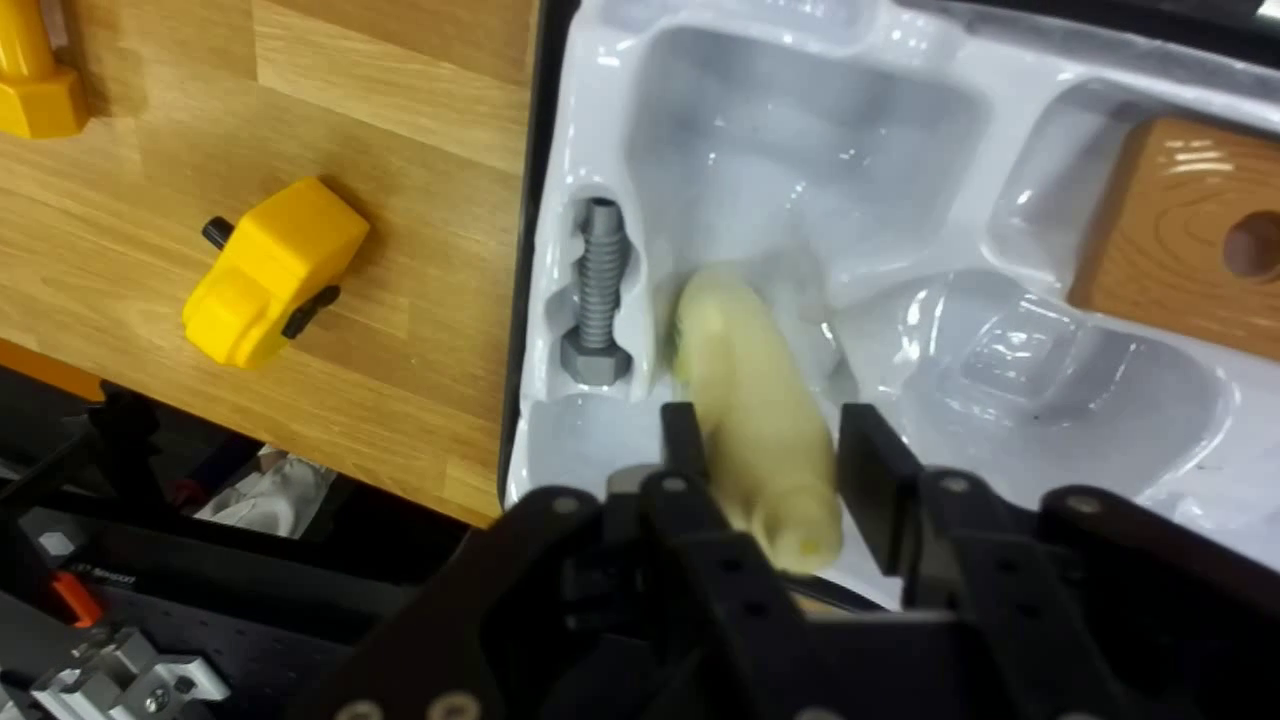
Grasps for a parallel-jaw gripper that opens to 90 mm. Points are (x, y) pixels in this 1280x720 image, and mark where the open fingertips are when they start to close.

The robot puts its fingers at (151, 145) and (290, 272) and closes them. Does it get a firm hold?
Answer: No

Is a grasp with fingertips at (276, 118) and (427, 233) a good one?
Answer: No

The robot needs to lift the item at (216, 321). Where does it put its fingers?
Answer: [[230, 218], [357, 320]]

